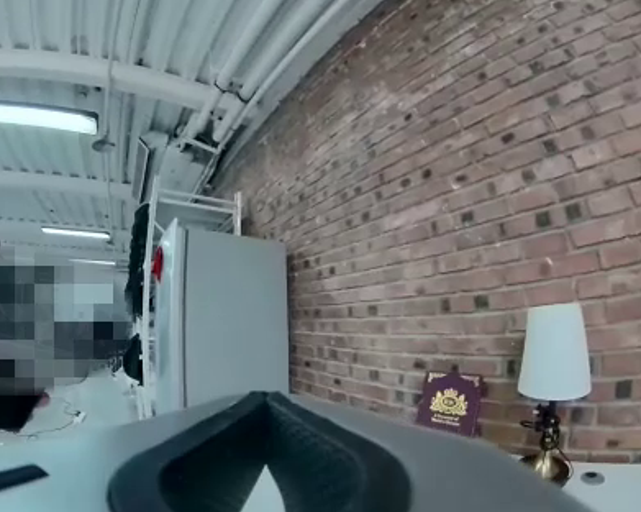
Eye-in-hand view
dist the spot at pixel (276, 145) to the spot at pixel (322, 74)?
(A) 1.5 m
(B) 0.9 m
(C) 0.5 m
C
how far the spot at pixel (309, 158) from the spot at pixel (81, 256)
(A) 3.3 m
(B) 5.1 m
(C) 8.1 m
B
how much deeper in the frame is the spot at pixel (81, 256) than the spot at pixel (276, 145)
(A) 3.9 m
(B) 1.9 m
B
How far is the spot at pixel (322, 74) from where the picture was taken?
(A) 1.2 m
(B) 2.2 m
A
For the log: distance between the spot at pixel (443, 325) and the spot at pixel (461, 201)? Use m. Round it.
0.4 m
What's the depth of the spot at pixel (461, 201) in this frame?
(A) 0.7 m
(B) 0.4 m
A
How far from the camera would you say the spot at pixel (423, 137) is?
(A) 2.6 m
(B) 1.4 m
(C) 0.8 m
C
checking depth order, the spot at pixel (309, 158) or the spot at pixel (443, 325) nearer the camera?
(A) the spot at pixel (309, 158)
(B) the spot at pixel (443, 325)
B
